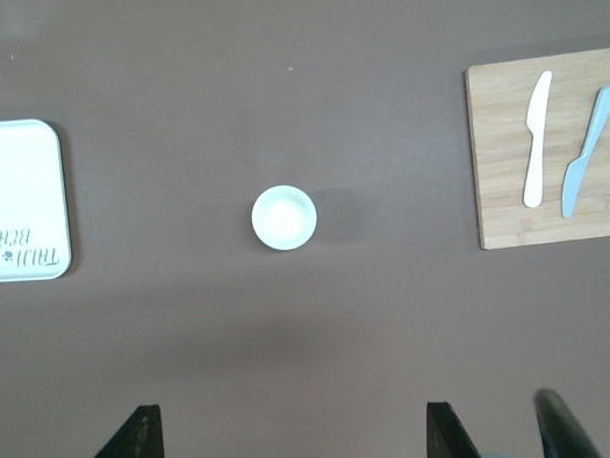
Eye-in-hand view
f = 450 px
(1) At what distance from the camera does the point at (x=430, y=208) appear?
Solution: About 603mm.
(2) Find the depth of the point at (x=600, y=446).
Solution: About 600mm.
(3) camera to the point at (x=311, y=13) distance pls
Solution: About 603mm.
